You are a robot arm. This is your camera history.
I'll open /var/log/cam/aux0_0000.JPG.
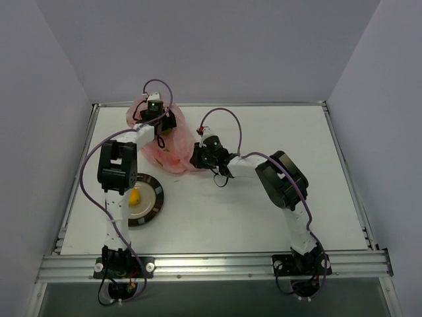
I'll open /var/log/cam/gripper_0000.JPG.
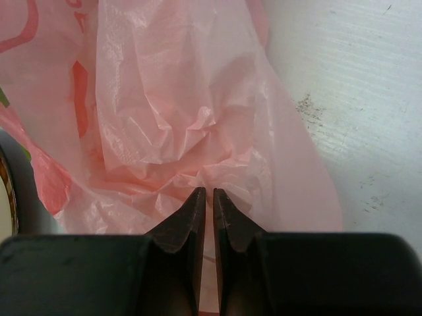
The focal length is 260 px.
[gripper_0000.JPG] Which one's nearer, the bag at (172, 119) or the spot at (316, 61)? The spot at (316, 61).
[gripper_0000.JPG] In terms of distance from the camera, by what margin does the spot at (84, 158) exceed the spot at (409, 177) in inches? 2.4 inches.
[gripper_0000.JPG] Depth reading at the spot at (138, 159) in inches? 6.7 inches.
